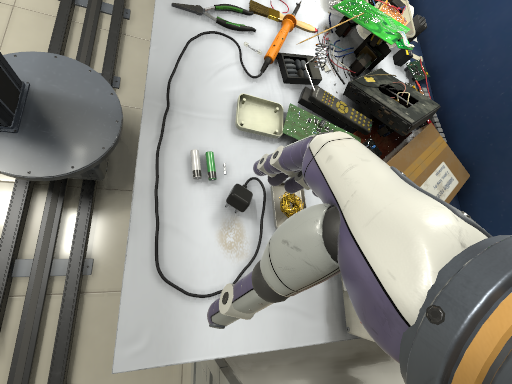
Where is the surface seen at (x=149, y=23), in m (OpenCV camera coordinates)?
(-0.560, -0.886, 1.354)

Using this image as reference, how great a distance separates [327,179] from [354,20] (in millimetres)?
647

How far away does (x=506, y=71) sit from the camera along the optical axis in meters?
0.58

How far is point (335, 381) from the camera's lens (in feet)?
1.47

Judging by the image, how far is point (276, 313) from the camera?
416 mm

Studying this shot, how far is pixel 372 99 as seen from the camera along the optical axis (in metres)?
0.55

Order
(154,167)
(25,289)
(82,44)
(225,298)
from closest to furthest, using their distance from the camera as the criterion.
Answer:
(225,298) → (154,167) → (25,289) → (82,44)

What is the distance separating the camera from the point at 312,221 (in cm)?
9.9

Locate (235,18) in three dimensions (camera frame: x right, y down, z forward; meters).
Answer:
(-0.044, -0.374, 0.556)

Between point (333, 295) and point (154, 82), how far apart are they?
49.2 cm

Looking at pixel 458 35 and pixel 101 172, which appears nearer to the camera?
pixel 458 35

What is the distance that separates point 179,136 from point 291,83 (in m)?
0.28

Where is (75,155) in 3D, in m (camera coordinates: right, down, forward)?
(-0.581, -0.117, 0.828)

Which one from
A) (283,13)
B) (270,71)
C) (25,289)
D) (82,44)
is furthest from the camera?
(82,44)

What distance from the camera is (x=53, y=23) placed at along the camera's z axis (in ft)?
3.87

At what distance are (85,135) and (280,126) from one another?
0.71 metres

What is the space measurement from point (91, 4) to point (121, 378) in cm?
163.0

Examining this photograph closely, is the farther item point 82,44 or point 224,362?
point 82,44

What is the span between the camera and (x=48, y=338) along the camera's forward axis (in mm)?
883

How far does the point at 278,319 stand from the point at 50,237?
3.097 ft

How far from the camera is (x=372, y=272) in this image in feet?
0.24

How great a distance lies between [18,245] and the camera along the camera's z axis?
910 millimetres

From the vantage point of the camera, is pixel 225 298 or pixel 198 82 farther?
pixel 198 82
